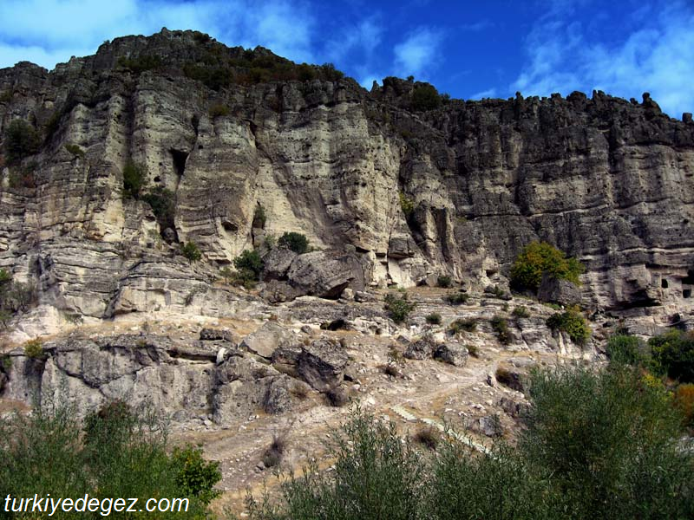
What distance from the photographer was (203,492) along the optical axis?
51.5 ft

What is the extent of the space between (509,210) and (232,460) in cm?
3246

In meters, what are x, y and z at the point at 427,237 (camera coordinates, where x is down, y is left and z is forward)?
(-1.46, -5.31, 40.75)

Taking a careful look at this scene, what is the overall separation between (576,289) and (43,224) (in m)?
29.7

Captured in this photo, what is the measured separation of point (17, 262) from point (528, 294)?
2920cm

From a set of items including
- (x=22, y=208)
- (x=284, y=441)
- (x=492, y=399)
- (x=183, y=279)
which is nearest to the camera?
(x=284, y=441)

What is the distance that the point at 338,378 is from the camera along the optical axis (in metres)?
22.7

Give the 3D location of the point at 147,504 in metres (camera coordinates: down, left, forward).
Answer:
(4.63, 3.78, 11.65)

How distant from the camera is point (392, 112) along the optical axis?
162 ft

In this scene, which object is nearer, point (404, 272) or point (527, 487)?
point (527, 487)

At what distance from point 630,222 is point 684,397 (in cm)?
1981

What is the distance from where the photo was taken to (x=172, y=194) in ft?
118

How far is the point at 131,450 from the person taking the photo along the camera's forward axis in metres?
13.1

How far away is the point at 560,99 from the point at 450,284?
848 inches

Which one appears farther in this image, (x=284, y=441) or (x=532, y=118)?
(x=532, y=118)

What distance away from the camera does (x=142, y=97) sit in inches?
1464

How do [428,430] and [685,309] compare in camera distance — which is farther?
[685,309]

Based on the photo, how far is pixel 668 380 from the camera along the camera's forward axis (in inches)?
1154

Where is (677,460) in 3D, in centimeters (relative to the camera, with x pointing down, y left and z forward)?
(376, -620, 1154)

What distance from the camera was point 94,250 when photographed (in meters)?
29.0

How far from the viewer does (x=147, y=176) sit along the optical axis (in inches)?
1401

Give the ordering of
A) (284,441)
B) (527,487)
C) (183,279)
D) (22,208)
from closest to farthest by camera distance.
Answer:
(527,487) → (284,441) → (183,279) → (22,208)

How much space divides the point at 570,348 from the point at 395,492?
75.4 ft
